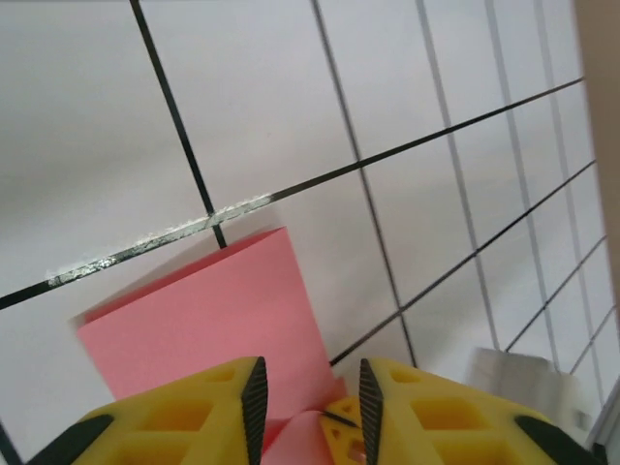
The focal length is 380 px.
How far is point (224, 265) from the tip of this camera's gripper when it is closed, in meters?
0.097

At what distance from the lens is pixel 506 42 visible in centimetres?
34.1

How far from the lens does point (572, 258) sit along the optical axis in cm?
42.8

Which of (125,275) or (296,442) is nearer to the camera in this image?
(125,275)

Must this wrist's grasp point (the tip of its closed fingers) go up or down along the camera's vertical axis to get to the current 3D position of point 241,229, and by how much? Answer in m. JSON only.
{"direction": "up", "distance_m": 0.037}

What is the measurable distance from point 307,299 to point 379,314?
0.059 metres

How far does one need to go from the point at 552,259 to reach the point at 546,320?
63 mm

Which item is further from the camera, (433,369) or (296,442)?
(433,369)

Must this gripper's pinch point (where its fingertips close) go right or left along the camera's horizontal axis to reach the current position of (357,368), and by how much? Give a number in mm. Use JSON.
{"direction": "right", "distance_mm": 29}

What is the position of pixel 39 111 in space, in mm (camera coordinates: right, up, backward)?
(-97, 45, -137)

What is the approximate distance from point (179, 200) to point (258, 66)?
0.079 meters

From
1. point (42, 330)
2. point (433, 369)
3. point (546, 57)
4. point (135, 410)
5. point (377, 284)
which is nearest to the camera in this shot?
point (135, 410)

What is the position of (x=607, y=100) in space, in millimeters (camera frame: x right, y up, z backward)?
(392, 176, -497)

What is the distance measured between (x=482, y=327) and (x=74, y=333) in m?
0.291

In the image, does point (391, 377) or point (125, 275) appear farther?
point (125, 275)

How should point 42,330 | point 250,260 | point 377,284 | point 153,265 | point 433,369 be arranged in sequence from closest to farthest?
point 42,330 → point 153,265 → point 250,260 → point 377,284 → point 433,369

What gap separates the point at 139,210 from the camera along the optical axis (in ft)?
0.517

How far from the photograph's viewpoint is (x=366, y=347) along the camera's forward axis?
9.25 inches

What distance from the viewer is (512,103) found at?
348 mm

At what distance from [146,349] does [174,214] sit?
0.189 feet

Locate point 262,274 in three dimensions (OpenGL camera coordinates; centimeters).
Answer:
(-2.3, -2.0, -19.0)

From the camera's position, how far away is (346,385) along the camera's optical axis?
22.4 centimetres

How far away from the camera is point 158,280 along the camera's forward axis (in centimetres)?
16.2

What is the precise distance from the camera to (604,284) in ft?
1.607

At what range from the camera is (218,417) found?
0.063m

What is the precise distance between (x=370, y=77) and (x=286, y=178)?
93 millimetres

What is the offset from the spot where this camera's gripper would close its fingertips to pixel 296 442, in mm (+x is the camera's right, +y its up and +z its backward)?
(-7, -76, -109)
